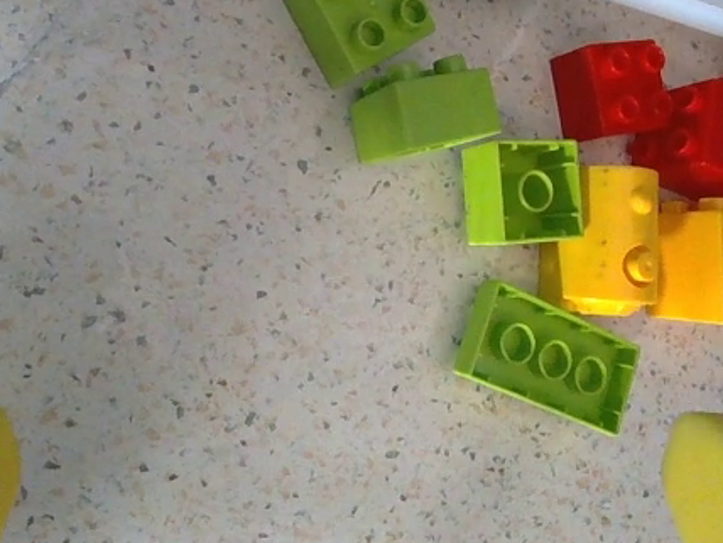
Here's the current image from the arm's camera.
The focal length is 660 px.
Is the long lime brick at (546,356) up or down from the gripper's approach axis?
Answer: Down
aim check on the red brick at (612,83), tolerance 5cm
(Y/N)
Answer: N
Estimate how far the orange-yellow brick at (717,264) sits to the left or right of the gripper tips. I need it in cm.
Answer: 12.7cm to the right
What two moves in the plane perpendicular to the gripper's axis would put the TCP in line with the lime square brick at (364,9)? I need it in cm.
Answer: 0.6cm to the right; 3.6cm up
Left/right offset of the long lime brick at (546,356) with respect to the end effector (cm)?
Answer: 6.8cm to the right
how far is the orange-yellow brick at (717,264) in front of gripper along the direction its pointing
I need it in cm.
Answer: Approx. 12.1cm
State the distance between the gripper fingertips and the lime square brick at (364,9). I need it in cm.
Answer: Approx. 13.1cm
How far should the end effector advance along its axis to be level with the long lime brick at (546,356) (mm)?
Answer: Approx. 103mm
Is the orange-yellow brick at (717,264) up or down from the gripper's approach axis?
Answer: Down
